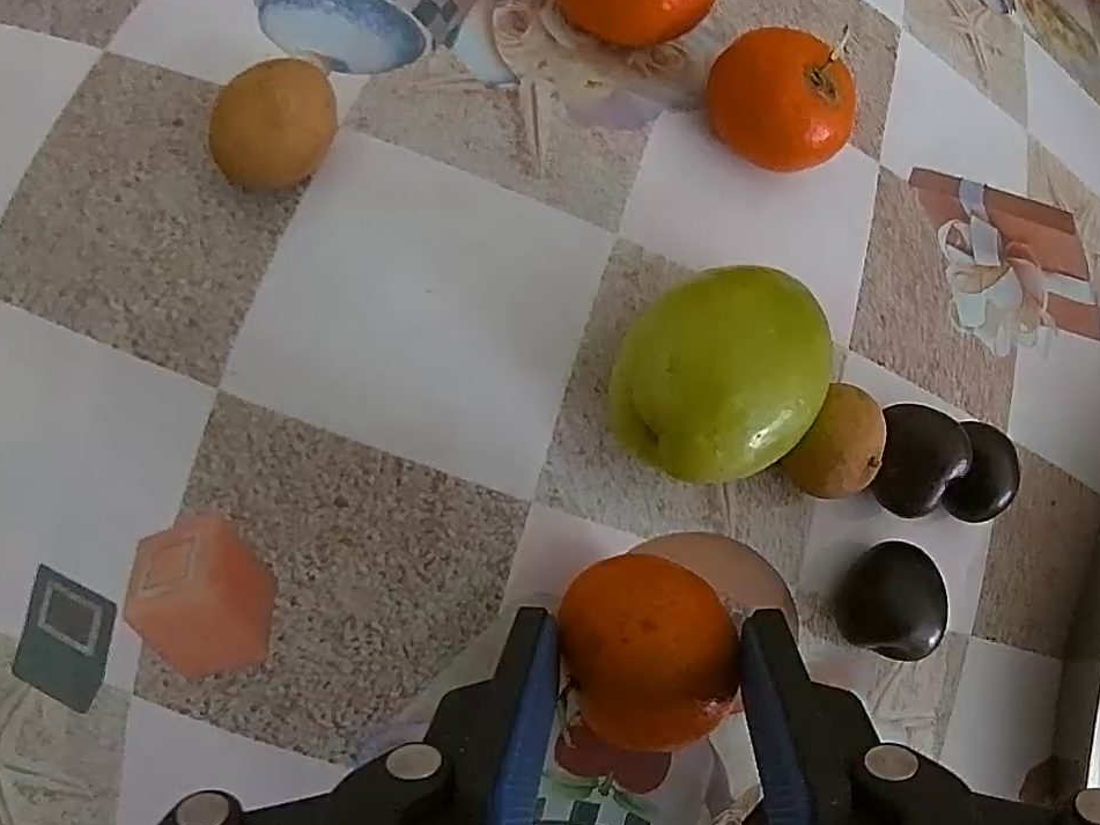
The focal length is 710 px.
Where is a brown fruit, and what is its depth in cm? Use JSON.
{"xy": [834, 458], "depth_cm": 14.7}
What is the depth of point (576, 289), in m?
0.150
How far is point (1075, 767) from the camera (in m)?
0.175
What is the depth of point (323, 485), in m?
0.126
